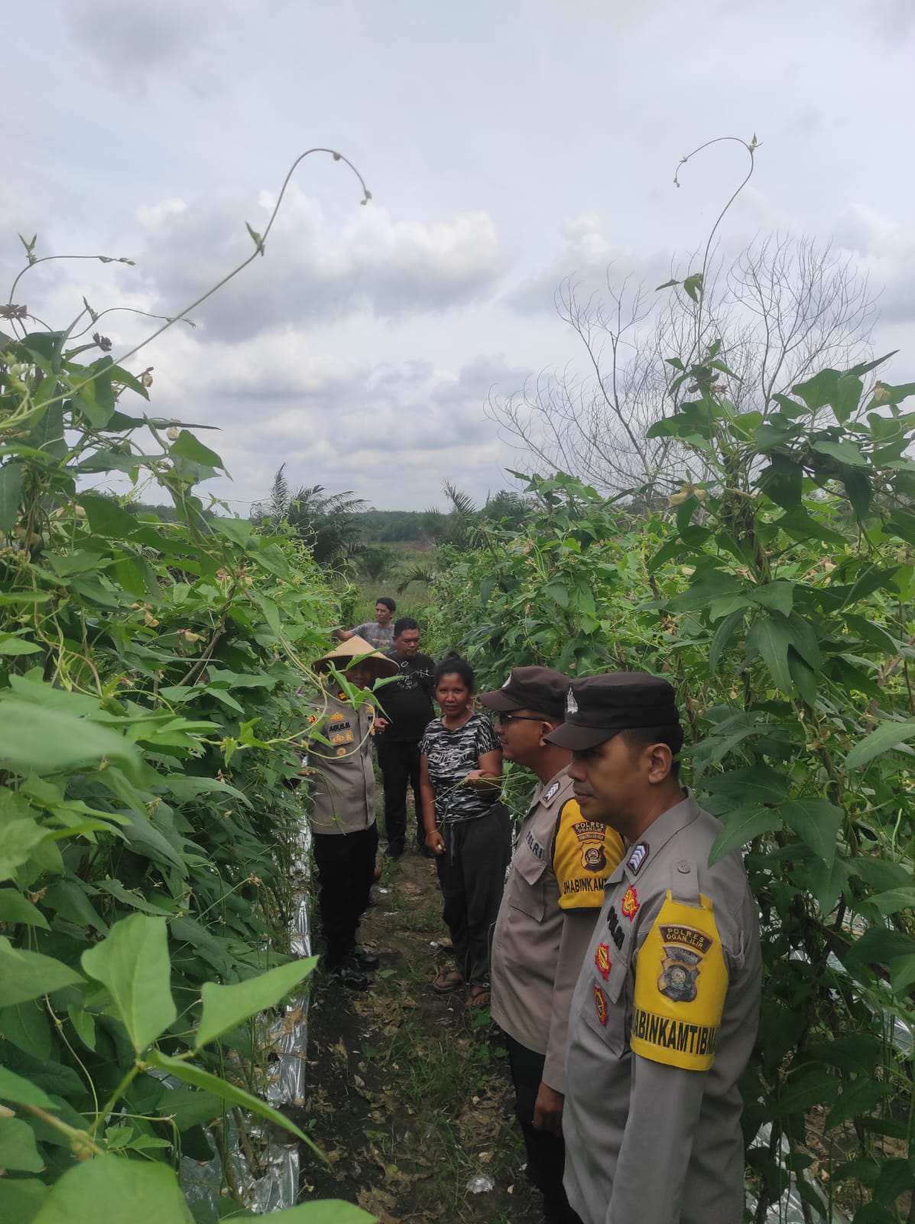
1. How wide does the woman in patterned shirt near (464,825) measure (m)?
Approx. 0.37 m.
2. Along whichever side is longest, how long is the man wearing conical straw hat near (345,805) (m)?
Approx. 1.54 m.
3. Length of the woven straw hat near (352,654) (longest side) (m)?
Approx. 0.33 m.
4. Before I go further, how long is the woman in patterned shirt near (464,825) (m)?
Approx. 1.56 m.
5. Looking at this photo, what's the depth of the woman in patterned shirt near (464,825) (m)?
Approx. 4.78 m.
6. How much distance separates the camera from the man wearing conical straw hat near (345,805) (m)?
Approx. 4.83 m.
